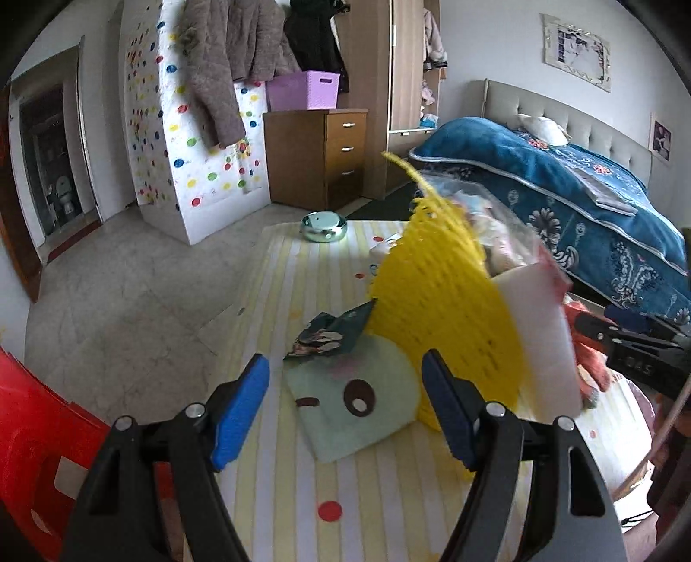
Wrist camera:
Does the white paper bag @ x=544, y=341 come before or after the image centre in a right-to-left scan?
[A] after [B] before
[B] before
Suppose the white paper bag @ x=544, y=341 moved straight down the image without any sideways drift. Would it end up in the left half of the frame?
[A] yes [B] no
[B] no
